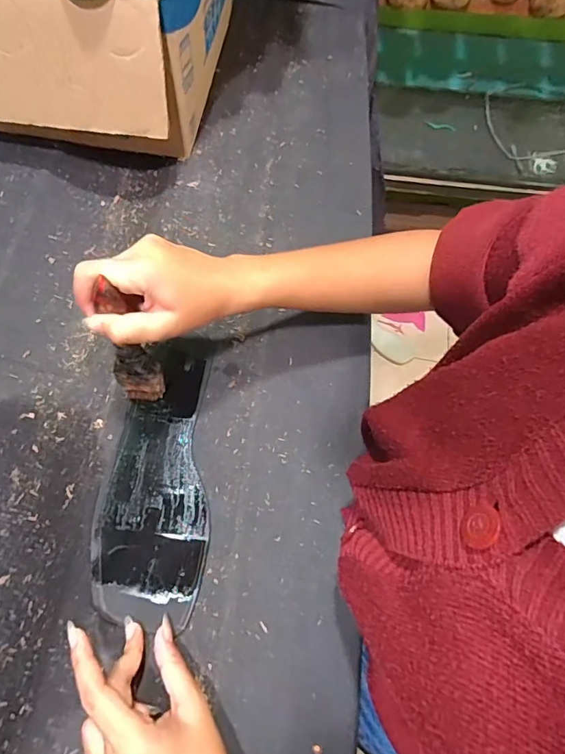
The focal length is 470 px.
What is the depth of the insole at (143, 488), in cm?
39.6
